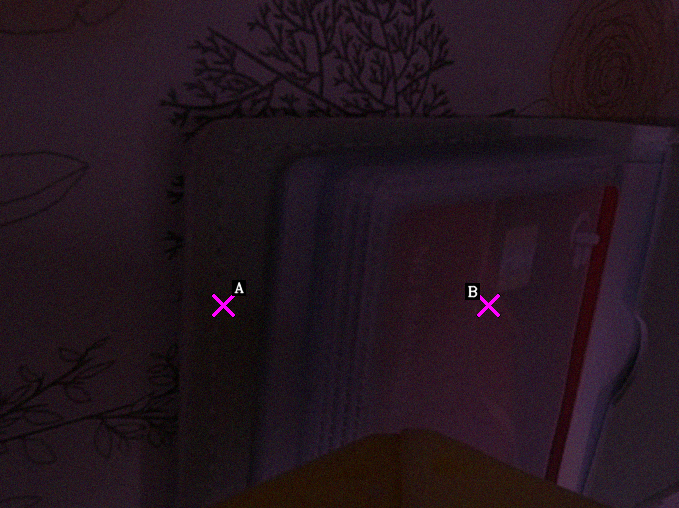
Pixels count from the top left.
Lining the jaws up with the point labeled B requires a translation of 0.014 meters to the right and 0.012 meters up.
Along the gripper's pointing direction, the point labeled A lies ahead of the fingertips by 0.009 meters.
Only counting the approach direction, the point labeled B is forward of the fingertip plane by 0.022 meters.
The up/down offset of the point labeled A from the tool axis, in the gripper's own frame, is 0.021 meters up.
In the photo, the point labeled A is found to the left of the gripper.
